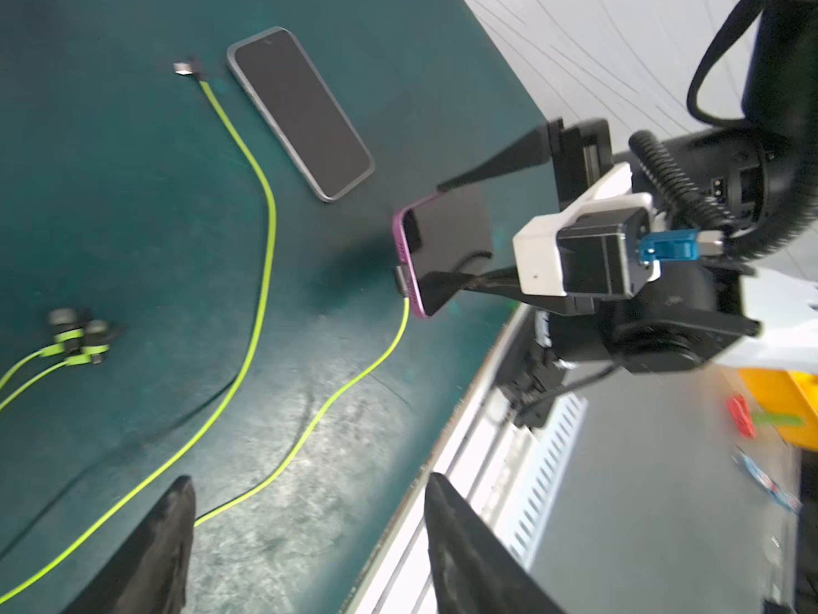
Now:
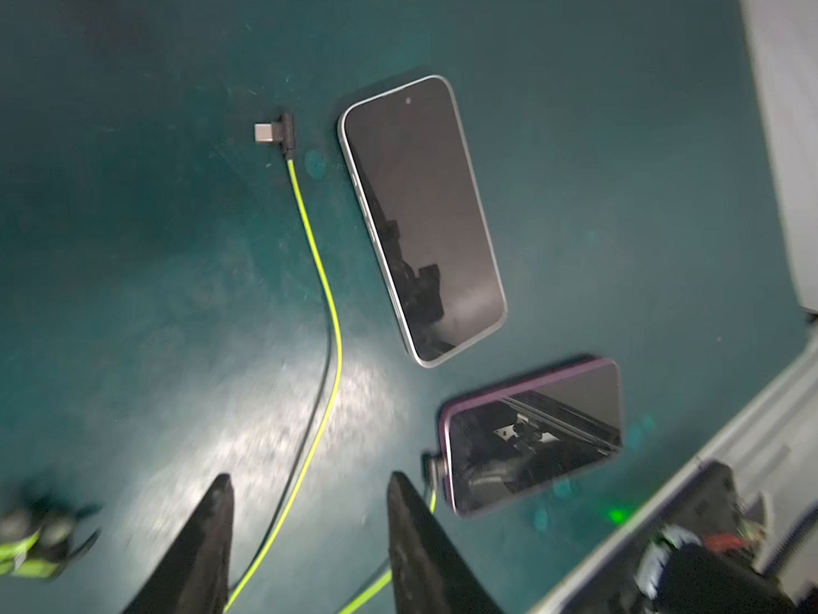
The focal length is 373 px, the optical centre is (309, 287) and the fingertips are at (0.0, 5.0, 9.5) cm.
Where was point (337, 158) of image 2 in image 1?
[233, 82]
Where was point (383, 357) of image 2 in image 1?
[301, 202]
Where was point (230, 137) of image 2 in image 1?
[161, 75]
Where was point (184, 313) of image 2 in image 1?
[155, 180]
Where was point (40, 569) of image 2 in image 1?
[90, 356]
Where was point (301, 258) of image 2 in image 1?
[227, 141]
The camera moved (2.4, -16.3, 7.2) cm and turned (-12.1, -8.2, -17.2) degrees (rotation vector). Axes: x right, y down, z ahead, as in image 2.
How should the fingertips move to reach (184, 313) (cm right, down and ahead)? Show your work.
In image 1: (155, 180)
Lens distortion: small
Without the rotation = (155, 180) rotated by (12.1, 8.2, 17.2) degrees = (254, 59)
Disparity in y = 59 - 313 = -254 px
Pixels from centre = 59 - 287 = -228 px
Depth = (focal length * move down - pixels from centre * move ahead) / disparity = (373 * (-16.3) - (-228) * 7.2) / (-254) = (-6079.9 - (-1641.6)) / (-254) = -4438.3 / (-254) = 17.5 cm
Right of the camera = (x - centre x) * depth / focal length = (184 - 309) * 17.5 / 373 = -5.9 cm
Down from the camera = (y - centre y) * depth / focal length = (313 - 287) * 17.5 / 373 = 1.2 cm
Offset = (right, down, depth) - fingertips = (-5.9, 1.2, 17.5) - (0.0, 5.0, 9.5) = (-5.9, -3.8, 8.0) cm
Between the fingers? no
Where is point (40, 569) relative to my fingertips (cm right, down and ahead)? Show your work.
In image 1: (90, 356)
Lens distortion: small
Without the rotation = (90, 356) rotated by (12.1, 8.2, 17.2) degrees = (158, 220)
Disparity in y = 220 - 569 = -349 px
Pixels from centre = 220 - 287 = -67 px
Depth = (focal length * move down - pixels from centre * move ahead) / disparity = (373 * (-16.3) - (-67) * 7.2) / (-349) = (-6079.9 - (-482.4)) / (-349) = -5597.5 / (-349) = 16.0 cm
Right of the camera ≈ -11.6 cm
Down from the camera ≈ 11.4 cm
Offset = (right, down, depth) - fingertips = (-11.6, 11.4, 16.0) - (0.0, 5.0, 9.5) = (-11.6, 6.4, 6.5) cm
Between the fingers? no
